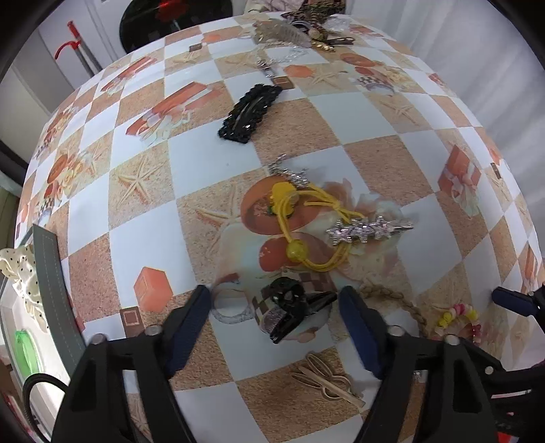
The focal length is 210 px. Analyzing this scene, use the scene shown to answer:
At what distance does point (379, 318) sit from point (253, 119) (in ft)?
0.516

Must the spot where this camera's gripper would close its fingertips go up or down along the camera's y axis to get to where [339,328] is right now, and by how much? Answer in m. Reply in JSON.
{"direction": "down", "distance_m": 0.024}

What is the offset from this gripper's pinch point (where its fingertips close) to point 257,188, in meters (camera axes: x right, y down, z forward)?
(-0.012, -0.065, 0.009)

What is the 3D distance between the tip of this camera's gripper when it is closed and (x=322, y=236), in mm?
44

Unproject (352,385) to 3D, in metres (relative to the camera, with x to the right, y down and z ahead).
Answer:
(0.051, 0.100, 0.104)

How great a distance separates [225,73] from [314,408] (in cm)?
31.1

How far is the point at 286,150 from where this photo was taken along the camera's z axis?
148 mm

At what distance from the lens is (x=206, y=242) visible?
5.08 inches

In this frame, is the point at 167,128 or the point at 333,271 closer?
the point at 333,271

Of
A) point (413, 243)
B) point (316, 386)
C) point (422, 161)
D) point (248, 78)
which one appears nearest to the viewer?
point (316, 386)

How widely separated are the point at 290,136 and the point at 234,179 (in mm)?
56

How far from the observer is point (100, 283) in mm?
119

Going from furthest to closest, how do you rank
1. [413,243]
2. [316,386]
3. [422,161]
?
[422,161]
[413,243]
[316,386]

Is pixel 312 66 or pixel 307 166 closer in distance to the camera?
pixel 307 166

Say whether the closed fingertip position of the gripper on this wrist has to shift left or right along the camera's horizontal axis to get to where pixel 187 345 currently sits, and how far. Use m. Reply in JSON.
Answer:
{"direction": "left", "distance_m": 0.038}

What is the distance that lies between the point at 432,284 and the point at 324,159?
0.126m

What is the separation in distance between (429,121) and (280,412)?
310mm

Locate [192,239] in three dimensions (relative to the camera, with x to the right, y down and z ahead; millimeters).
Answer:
(-53, 4, 129)

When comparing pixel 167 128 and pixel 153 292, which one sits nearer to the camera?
pixel 153 292

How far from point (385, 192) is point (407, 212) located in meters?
0.024

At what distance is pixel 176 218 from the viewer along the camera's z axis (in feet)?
0.437

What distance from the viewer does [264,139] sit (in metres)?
0.151

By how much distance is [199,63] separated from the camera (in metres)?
0.188

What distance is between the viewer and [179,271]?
0.124m

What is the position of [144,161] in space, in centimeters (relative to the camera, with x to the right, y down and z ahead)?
(-11.1, -6.1, 14.7)

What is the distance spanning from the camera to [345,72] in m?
0.184

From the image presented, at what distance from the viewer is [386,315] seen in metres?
0.117
